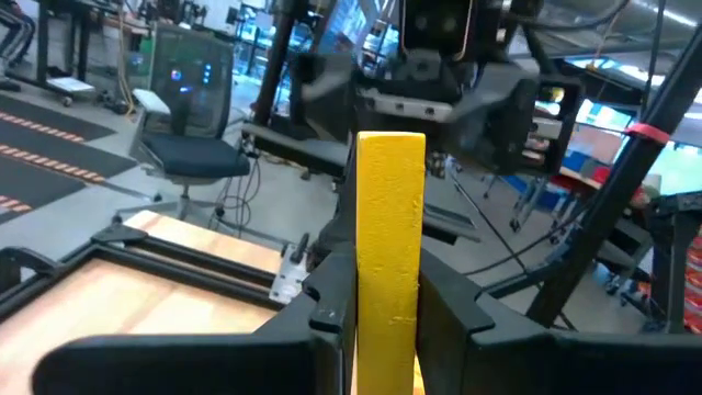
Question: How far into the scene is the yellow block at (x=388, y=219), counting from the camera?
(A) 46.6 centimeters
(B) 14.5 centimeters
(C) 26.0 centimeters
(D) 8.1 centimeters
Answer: (D) 8.1 centimeters

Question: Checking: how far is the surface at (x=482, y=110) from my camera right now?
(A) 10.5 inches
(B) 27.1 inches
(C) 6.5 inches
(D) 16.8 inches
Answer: (C) 6.5 inches

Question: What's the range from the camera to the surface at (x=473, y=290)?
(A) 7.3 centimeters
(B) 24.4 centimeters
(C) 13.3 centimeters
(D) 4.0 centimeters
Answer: (A) 7.3 centimeters

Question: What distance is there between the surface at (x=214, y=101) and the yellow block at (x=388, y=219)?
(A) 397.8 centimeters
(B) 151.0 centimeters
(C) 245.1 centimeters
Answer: (C) 245.1 centimeters

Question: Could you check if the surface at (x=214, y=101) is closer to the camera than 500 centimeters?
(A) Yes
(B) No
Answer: (A) Yes

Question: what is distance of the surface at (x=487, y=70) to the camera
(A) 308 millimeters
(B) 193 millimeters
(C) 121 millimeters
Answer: (B) 193 millimeters

